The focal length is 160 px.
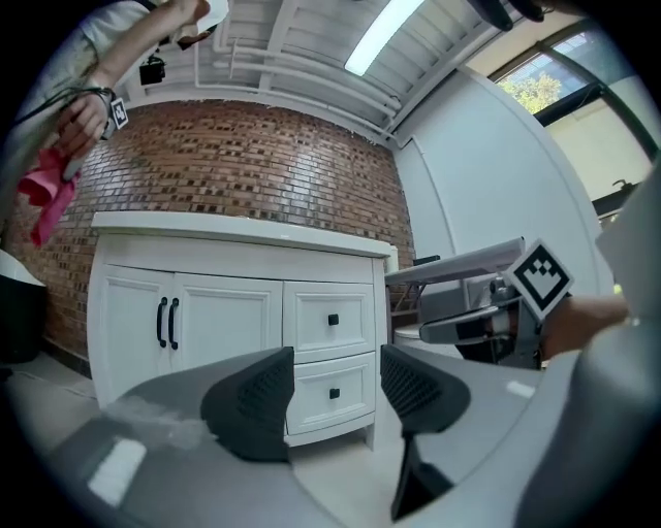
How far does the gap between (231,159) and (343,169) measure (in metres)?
0.85

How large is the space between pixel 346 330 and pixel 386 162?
66.97 inches

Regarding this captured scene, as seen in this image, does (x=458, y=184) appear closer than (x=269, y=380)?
No

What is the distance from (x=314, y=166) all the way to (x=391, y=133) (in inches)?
48.31

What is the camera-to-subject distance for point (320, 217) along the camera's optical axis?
1.00m

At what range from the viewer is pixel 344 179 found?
1.15 meters

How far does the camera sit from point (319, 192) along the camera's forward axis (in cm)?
104.1

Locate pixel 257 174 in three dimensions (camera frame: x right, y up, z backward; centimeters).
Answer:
(-50.0, 60.8, -89.5)

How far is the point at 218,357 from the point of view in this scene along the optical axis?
0.30 meters

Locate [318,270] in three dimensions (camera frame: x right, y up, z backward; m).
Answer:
(-0.040, -0.015, -0.446)

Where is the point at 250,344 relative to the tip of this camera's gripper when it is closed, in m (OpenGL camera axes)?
(-0.211, -0.144, -0.225)

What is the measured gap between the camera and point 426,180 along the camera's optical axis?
1.17m

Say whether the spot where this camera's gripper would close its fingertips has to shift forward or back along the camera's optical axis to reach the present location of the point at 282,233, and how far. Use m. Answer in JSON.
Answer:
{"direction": "forward", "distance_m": 0.280}

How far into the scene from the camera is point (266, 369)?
0.252ft

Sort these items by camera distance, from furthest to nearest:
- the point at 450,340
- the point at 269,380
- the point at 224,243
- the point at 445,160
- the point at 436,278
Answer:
the point at 445,160, the point at 436,278, the point at 224,243, the point at 450,340, the point at 269,380

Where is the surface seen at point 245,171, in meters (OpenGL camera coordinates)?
(-0.582, 0.628, -0.867)

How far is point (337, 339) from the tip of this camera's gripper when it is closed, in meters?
0.35

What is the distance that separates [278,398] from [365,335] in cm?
42.0

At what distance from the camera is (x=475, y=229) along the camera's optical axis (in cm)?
83.1

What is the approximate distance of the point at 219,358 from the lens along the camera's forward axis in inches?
11.66

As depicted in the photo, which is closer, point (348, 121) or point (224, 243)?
point (224, 243)

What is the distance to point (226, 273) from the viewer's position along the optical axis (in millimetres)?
349

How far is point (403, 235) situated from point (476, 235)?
0.57 m

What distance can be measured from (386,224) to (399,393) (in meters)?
1.26

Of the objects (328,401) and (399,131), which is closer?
(328,401)

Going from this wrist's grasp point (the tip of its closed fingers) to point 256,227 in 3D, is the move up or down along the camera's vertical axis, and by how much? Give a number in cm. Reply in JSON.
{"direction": "up", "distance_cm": 15.0}

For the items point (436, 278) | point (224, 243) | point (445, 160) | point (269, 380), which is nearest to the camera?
point (269, 380)
